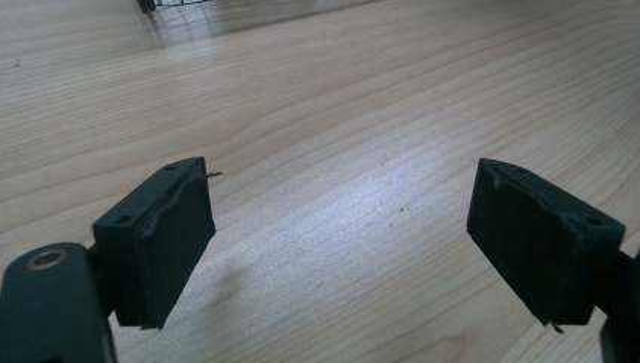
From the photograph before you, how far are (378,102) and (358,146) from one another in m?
0.034

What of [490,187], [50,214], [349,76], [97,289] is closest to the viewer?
[97,289]

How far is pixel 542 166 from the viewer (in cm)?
17.5

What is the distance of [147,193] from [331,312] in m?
0.080

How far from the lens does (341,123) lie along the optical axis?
17.2cm

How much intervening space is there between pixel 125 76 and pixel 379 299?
0.166 metres

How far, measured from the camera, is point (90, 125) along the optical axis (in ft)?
0.503

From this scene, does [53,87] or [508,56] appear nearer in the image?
[53,87]

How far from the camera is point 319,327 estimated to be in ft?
0.400

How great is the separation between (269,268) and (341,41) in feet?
0.484

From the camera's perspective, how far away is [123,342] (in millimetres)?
112

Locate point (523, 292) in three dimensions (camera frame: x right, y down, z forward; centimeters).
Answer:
(5.1, 2.7, 8.1)

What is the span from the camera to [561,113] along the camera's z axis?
0.654 ft

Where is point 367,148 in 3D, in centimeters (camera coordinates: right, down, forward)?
(2.4, -1.7, 16.7)

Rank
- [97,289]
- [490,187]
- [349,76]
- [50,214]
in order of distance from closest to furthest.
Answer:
[97,289] < [490,187] < [50,214] < [349,76]

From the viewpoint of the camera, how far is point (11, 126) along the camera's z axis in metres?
0.148

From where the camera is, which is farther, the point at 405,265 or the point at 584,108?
the point at 584,108

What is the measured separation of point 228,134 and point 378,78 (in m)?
0.094

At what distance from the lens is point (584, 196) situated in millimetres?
168

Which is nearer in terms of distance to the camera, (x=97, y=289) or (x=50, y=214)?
(x=97, y=289)

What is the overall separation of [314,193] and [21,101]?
14.6cm

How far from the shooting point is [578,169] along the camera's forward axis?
178mm

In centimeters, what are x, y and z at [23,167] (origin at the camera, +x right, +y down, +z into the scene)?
(-12.6, -0.6, 13.9)
